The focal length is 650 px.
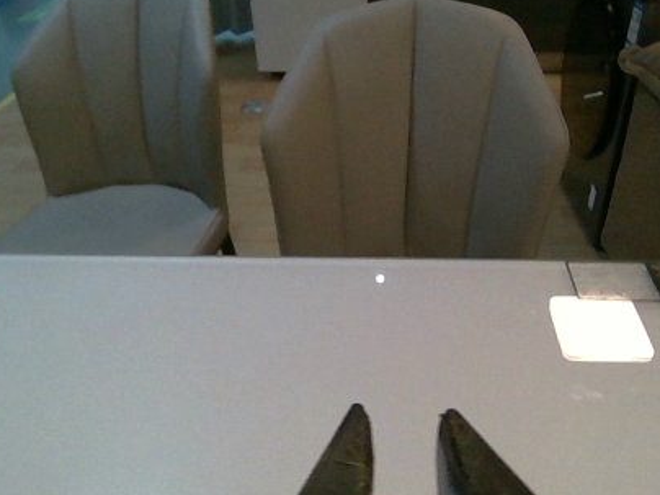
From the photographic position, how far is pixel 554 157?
93.7 cm

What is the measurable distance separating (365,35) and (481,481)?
3.203ft

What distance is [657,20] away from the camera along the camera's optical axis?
5.173 ft

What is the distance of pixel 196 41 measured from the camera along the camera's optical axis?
121.2 centimetres

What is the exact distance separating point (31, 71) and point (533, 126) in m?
0.940

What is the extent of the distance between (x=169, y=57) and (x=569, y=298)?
88.2 cm

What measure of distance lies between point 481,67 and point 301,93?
0.893 ft

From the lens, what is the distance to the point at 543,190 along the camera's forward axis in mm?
957

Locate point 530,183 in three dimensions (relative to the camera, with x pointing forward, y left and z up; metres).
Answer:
(0.958, -0.295, 0.093)

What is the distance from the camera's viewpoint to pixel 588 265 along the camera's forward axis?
0.757 meters

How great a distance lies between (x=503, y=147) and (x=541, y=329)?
1.280ft

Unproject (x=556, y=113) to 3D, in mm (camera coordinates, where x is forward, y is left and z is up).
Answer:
(949, -330, 195)

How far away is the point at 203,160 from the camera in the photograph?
1337 millimetres

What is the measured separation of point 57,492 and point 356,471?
1.678 feet

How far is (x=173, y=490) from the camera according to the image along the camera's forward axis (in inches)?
19.99

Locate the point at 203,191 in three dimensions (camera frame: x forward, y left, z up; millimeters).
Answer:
(1394, 267, 116)

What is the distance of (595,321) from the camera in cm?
67.9

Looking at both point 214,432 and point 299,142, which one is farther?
point 299,142

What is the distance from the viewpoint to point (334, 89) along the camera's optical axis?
0.997 m
